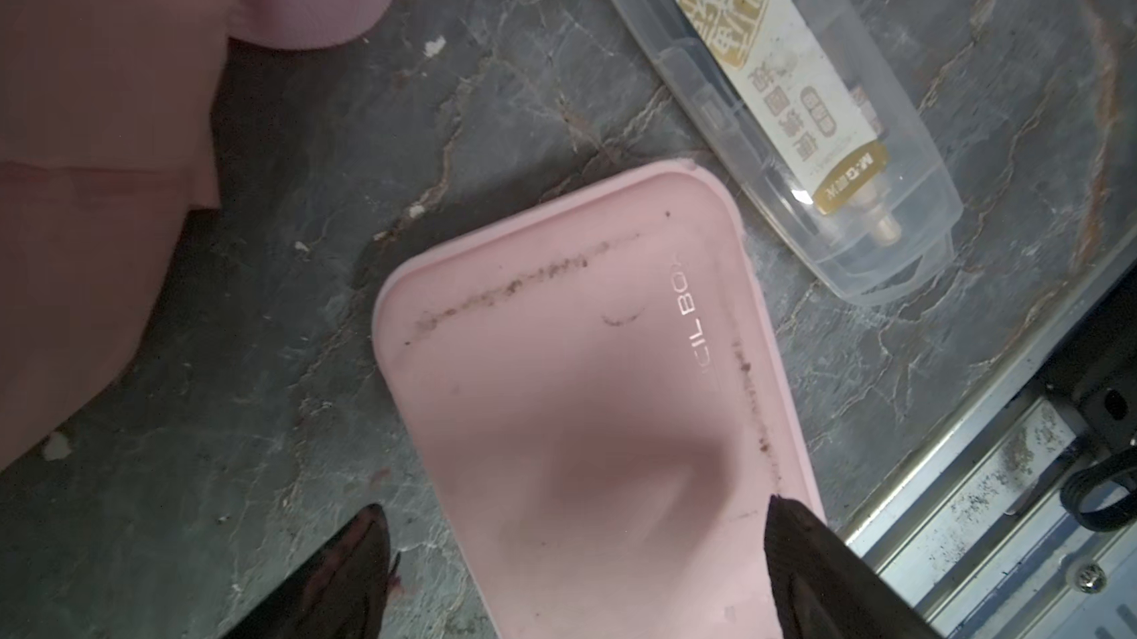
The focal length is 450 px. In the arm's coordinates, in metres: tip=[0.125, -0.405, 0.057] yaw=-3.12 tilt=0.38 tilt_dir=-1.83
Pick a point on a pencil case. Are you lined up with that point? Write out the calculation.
Pencil case: at (569, 386)
Spot straight below the gripper: (575, 493)
Offset right in the image ≈ -0.001 m
Offset up in the image ≈ 0.026 m
Image right, in the arm's axes = (cos(yaw), sin(yaw)) = (cos(-3.12), sin(-3.12)) = (-1.000, -0.022)
Image up, in the arm's axes = (-sin(yaw), cos(yaw)) = (0.022, -1.000)
Move = offset right × image right + offset up × image up = -0.001 × (-1.000, -0.022) + 0.026 × (0.022, -1.000) = (0.002, -0.026) m
Goal = tip + move = (0.125, -0.405) + (0.002, -0.026) = (0.127, -0.431) m
Length of the move = √(0.002² + (-0.026)²) = 0.026 m
Lined up (within 0.02 m)? 0.026 ≥ 0.02, so no
